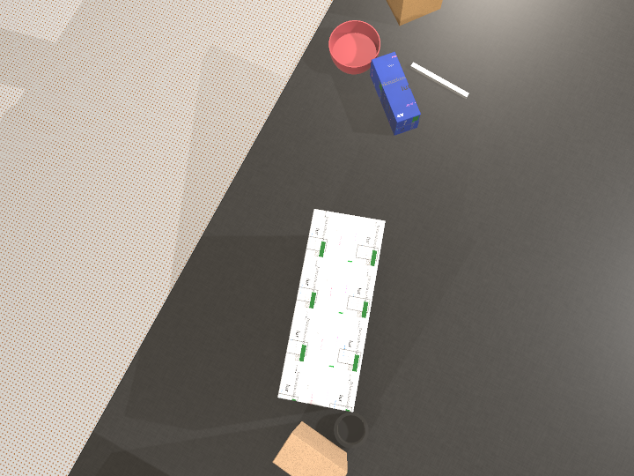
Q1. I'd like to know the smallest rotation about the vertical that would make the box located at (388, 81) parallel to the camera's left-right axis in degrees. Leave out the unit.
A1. 71

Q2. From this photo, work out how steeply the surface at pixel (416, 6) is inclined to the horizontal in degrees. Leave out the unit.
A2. 90

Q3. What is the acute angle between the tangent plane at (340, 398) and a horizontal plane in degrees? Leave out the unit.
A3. 0

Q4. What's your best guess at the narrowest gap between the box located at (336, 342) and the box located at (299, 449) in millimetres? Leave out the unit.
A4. 38

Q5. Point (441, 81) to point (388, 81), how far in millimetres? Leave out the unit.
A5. 109

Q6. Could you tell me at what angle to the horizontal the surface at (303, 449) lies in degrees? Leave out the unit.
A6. 1

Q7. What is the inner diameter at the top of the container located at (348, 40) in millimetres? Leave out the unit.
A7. 85

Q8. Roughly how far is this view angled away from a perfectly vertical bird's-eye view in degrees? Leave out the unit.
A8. 13

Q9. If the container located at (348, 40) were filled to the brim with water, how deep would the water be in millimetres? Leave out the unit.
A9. 31

